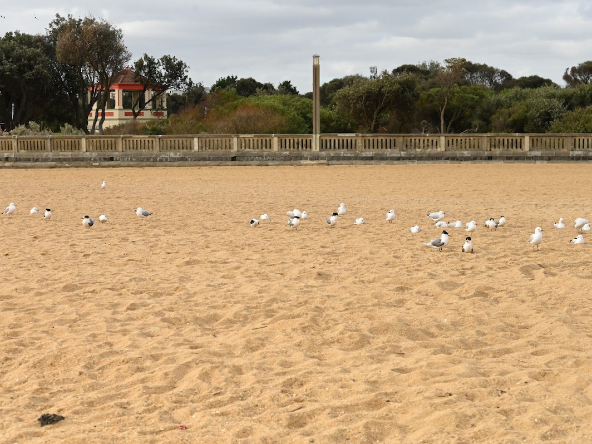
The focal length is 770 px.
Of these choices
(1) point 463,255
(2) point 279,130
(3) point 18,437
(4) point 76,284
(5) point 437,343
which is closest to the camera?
(3) point 18,437

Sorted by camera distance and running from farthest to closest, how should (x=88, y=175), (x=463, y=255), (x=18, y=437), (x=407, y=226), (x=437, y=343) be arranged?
(x=88, y=175) > (x=407, y=226) > (x=463, y=255) > (x=437, y=343) > (x=18, y=437)

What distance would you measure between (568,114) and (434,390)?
4079 cm

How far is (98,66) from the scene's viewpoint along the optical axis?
5648cm

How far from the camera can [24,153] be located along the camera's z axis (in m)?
34.0

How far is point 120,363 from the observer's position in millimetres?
5990

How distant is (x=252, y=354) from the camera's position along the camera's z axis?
6.27 m

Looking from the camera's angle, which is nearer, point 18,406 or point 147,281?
point 18,406

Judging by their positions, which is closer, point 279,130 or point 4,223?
point 4,223

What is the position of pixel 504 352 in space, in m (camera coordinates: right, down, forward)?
(1.70, 1.07, 6.33)

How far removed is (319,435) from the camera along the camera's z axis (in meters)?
4.58

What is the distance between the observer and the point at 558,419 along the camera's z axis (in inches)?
187

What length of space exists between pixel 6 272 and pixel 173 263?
2.06m

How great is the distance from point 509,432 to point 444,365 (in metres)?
1.34

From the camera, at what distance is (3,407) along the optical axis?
5025 mm

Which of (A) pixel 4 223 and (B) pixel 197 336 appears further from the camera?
(A) pixel 4 223

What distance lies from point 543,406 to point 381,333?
2091 millimetres

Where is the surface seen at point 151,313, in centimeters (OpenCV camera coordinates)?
(-141, 89, 754)

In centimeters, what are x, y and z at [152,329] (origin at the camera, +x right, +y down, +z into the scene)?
(-130, 97, 699)

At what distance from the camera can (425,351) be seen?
248 inches

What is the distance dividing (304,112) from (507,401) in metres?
46.7

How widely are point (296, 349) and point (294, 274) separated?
301 centimetres

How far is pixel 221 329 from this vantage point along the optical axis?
23.1 ft
